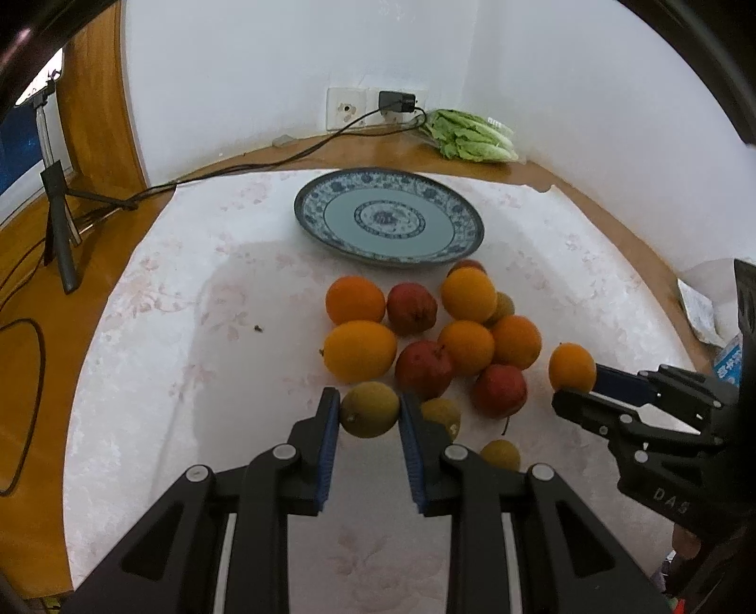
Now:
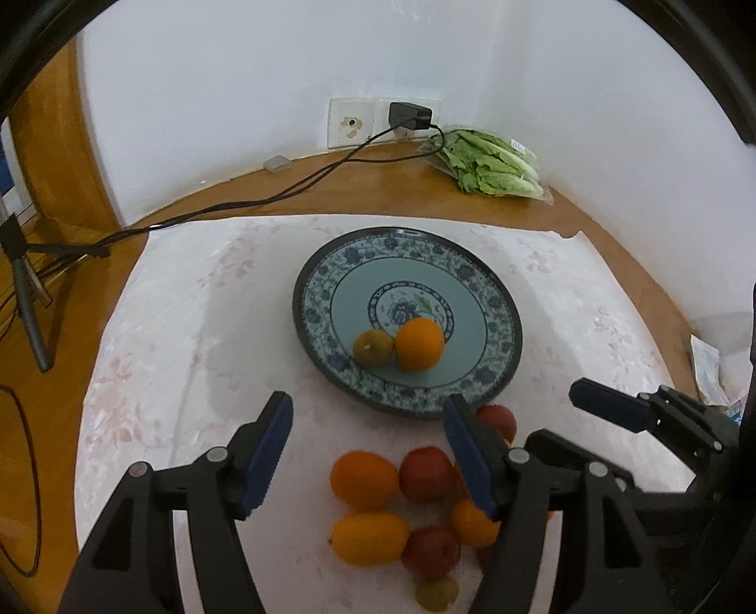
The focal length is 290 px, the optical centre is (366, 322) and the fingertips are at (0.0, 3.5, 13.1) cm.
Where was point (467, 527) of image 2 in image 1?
[461, 342]
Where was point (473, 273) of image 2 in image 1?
[436, 193]
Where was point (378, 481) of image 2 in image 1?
[367, 299]
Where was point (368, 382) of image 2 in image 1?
[357, 252]
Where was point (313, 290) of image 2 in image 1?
[309, 205]
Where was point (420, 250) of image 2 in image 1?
[391, 182]
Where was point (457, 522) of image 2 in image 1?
[450, 337]
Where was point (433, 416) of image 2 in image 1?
[415, 266]
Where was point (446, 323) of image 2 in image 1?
[418, 222]
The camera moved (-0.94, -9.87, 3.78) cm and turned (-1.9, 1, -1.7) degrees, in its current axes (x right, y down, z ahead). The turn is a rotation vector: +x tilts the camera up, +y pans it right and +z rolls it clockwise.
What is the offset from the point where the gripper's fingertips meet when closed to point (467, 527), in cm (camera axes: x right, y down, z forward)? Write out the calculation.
Same point in image 1: (461, 342)
Lens distortion: too large to triangulate
Estimated depth ≈ 11.6 cm
Right of the camera ≈ 5.2 cm
Down from the camera ≈ 10.6 cm
Offset = (right, down, depth) − fingertips = (5.2, 10.6, 11.6) − (0.0, 3.5, 13.1) = (5.2, 7.1, -1.5) cm
Is that point where the fingertips would close? no
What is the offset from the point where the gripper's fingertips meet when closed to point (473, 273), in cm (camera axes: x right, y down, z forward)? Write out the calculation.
Same point in image 1: (436, 193)
Lens distortion: too large to triangulate
Estimated depth ≈ 24.6 cm
Right of the camera ≈ 9.6 cm
Down from the camera ≈ -4.4 cm
Offset = (right, down, depth) − fingertips = (9.6, -4.4, 24.6) − (0.0, 3.5, 13.1) = (9.6, -7.9, 11.5) cm
Is that point where the fingertips would close? no
